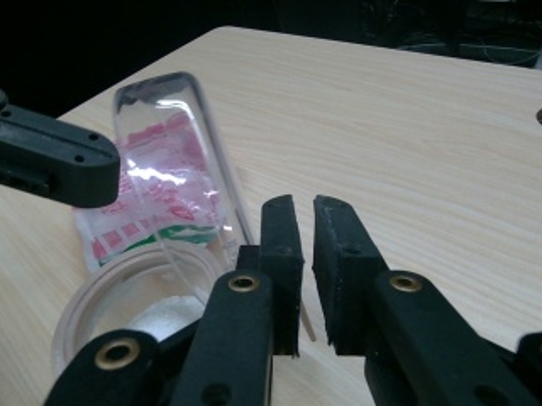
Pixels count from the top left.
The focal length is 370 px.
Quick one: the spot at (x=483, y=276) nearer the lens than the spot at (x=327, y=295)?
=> nope
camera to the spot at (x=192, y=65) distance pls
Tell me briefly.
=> 0.561 meters, roughly.
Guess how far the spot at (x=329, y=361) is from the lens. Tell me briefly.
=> Somewhere near 0.218 meters.
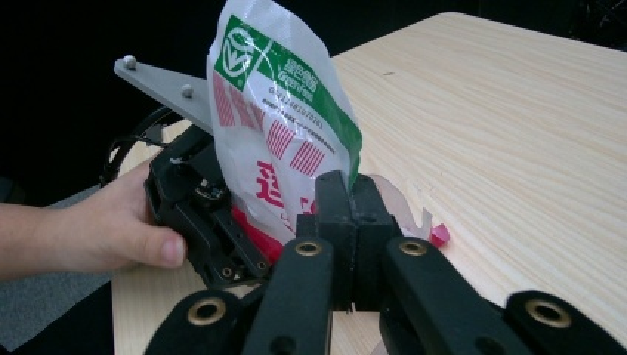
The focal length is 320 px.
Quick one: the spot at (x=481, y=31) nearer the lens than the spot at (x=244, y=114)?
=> nope
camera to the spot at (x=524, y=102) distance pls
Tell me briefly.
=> 0.342 meters, roughly.
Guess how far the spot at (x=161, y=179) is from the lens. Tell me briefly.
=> Somewhere near 0.186 meters.
